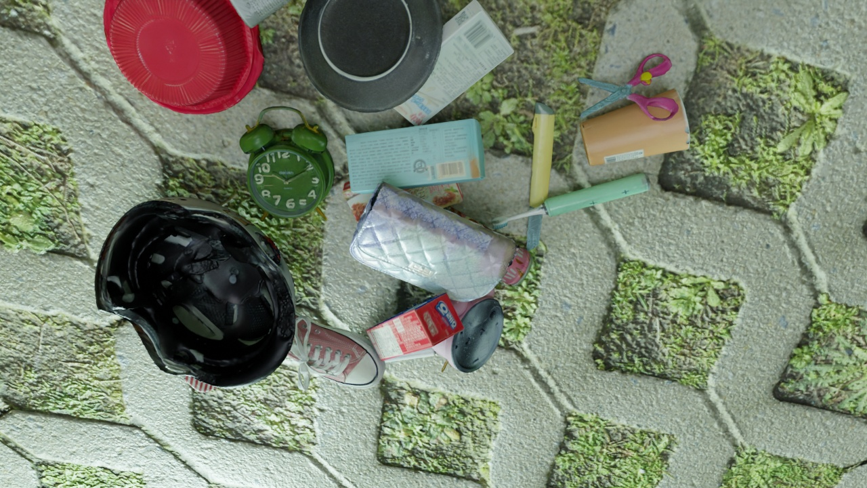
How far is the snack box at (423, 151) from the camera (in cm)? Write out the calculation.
Edge pixels: (348, 166), (483, 148)
Real span parallel to the image plane ≈ 17.6 cm
Apparent span = √((483 − 348)² + (166 − 148)²) = 136 px
Focal length ≈ 620 px
Distance from the camera = focal length × real span / apparent span = 620 × 17.6 / 136 = 80.2 cm
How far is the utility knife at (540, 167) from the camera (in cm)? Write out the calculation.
Edge pixels: (544, 104), (536, 245)
Real span parallel to the image plane ≈ 19.6 cm
Apparent span = √((544 − 536)² + (245 − 104)²) = 141 px
Distance from the camera = focal length × real span / apparent span = 620 × 19.6 / 141 = 86.2 cm
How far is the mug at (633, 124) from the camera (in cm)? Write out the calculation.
Edge pixels: (583, 142), (687, 118)
Real span parallel to the image plane ≈ 13.7 cm
Apparent span = √((687 − 583)² + (142 − 118)²) = 107 px
Distance from the camera = focal length × real span / apparent span = 620 × 13.7 / 107 = 79.4 cm
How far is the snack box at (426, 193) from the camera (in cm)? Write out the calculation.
Edge pixels: (343, 197), (462, 200)
Real span parallel to the image plane ≈ 16.5 cm
Apparent span = √((462 − 343)² + (200 − 197)²) = 119 px
Distance from the camera = focal length × real span / apparent span = 620 × 16.5 / 119 = 86.0 cm
